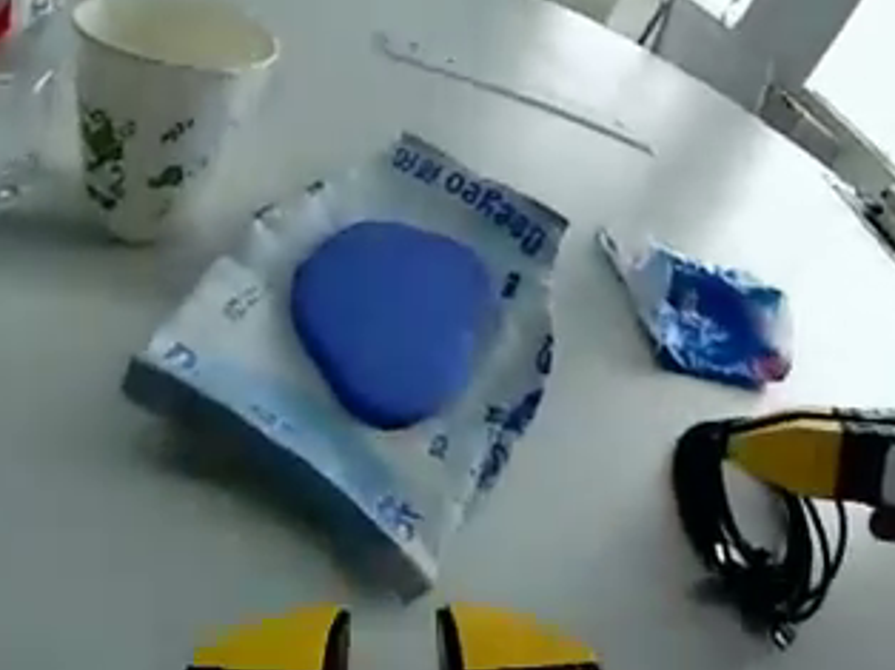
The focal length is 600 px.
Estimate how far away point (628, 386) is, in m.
0.270
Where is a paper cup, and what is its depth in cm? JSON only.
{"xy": [169, 64], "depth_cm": 15.3}
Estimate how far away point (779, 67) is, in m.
2.308
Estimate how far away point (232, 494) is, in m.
0.165
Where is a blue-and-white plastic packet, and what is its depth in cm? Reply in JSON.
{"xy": [226, 366], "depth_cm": 17.1}
